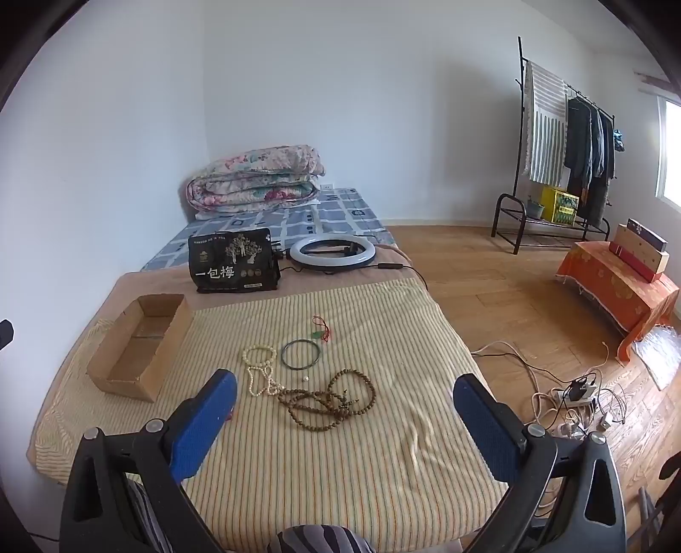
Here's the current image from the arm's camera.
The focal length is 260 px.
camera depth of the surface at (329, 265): 67 centimetres.
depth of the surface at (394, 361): 44 centimetres.
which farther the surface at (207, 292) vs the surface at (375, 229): The surface at (375, 229).
